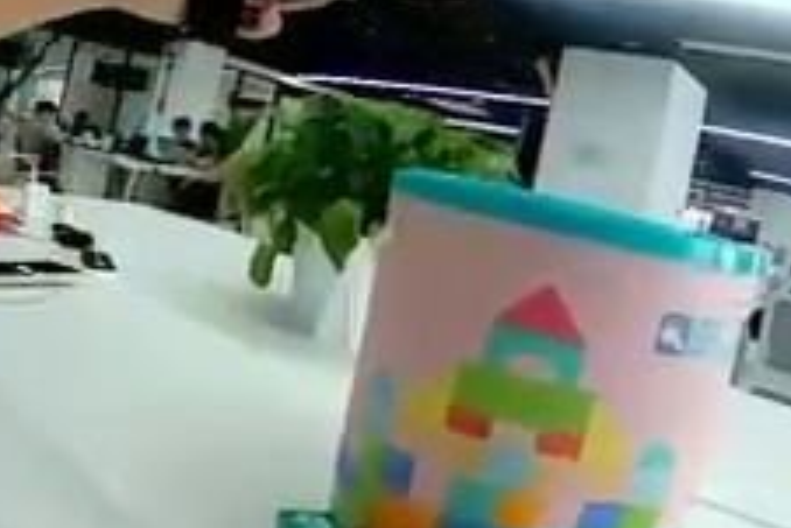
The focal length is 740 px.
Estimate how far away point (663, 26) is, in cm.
488.5
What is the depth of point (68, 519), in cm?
32.8
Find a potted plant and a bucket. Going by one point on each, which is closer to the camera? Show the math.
Potted plant: at (320, 162), depth ≈ 78.2 cm
Bucket: at (537, 414), depth ≈ 30.6 cm
Comparison: 30.6 < 78.2
Closer: bucket
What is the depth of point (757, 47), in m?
4.696
